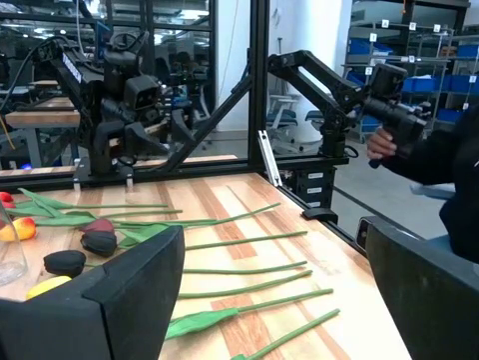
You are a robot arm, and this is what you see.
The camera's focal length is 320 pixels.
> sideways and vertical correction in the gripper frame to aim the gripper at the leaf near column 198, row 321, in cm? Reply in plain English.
To center the leaf near column 198, row 321 on the tool axis, the gripper moves 6.7 cm left and 20.1 cm down.
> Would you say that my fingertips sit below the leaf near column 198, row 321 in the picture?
No.
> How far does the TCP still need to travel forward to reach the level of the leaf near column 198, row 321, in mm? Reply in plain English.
Ignoring sideways offset, the leaf near column 198, row 321 is ahead of the fingertips along the approach axis by 178 mm.
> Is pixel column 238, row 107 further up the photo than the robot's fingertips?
Yes.
